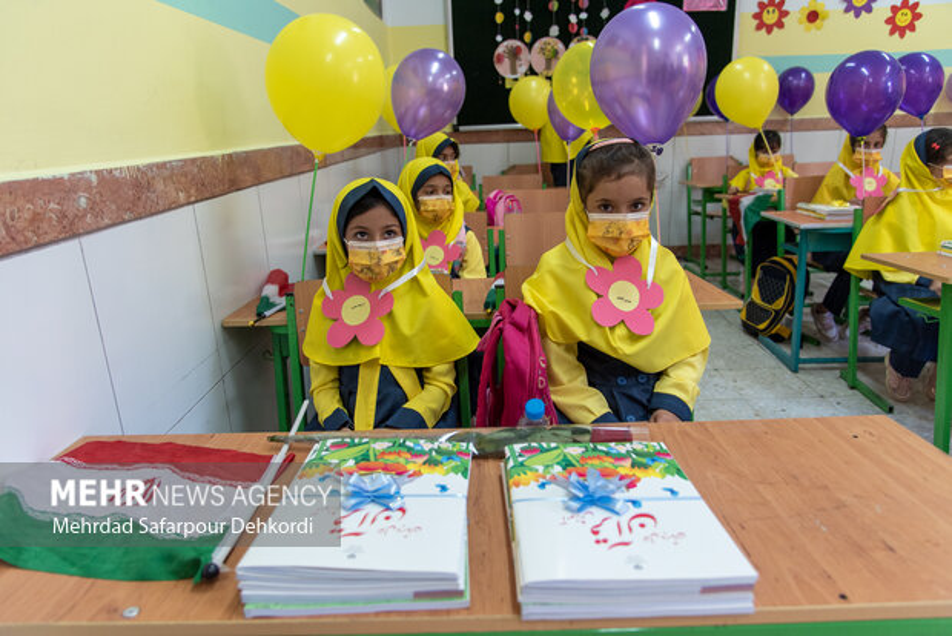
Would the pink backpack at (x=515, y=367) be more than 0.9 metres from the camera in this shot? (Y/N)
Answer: Y
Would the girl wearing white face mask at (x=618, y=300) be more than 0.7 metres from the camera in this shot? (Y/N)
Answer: Y
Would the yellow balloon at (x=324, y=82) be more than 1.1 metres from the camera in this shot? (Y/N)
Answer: Y
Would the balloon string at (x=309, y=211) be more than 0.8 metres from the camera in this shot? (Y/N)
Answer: Y
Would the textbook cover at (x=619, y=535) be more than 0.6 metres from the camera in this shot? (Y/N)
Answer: Y
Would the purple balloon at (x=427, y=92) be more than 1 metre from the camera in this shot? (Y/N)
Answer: Y
